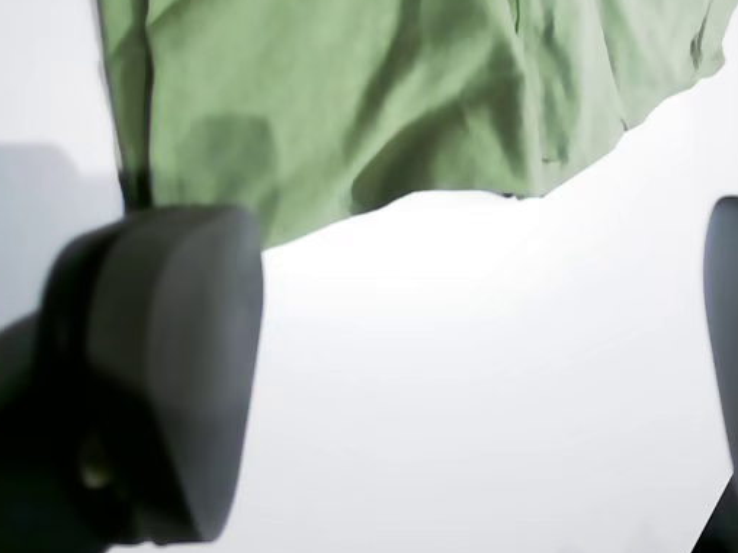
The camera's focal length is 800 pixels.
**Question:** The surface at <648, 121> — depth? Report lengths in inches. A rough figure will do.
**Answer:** Looks like 15 in.

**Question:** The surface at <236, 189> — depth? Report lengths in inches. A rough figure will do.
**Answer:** Looks like 9 in.

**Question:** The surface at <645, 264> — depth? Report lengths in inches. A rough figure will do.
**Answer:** Looks like 17 in.

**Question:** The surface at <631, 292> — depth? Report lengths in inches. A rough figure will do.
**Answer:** Looks like 17 in.

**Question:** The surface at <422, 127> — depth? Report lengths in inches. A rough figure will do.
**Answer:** Looks like 10 in.

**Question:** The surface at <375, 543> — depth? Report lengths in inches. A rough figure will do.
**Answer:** Looks like 13 in.

